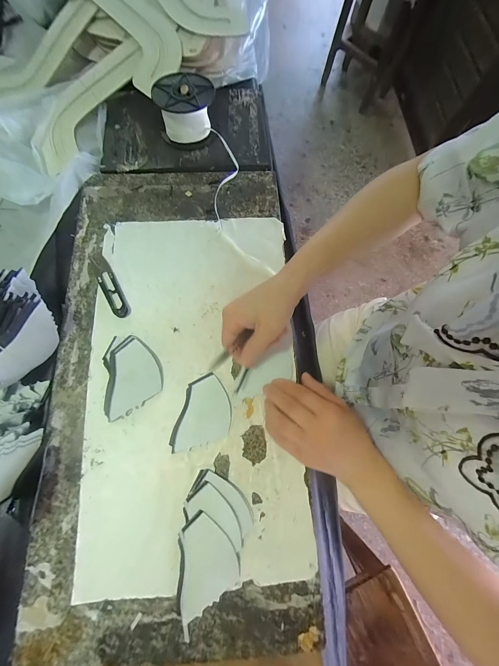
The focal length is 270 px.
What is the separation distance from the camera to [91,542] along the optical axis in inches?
11.14

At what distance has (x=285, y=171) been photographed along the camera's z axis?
140.9 centimetres

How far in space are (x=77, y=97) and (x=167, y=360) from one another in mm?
476

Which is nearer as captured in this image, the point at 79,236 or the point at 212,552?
the point at 212,552

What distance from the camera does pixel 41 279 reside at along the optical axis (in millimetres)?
371

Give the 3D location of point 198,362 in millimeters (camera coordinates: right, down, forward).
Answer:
(-65, 37, 341)

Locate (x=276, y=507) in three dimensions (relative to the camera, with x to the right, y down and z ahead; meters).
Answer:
(0.030, 0.193, 0.298)

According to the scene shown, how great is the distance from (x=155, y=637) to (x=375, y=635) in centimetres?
44.0

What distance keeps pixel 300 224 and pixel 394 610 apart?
1344 millimetres

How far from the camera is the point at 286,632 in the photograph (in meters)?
0.27

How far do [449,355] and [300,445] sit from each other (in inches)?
6.35

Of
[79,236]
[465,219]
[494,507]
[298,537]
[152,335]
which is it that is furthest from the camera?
[79,236]

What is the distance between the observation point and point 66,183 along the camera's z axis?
1.313 ft

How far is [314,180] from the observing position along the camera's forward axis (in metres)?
1.46

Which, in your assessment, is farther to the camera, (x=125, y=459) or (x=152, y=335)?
(x=152, y=335)

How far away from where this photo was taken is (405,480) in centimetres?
27.6

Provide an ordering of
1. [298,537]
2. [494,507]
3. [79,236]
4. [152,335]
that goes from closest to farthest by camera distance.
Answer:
[494,507], [298,537], [152,335], [79,236]

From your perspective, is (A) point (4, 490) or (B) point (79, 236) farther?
(B) point (79, 236)

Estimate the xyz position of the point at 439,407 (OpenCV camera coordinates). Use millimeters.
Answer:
(151, 59, 212)

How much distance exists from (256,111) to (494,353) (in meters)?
0.54

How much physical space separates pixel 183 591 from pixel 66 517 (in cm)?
14.6

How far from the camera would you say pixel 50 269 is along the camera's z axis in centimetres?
38.2

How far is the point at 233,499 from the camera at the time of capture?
0.965ft
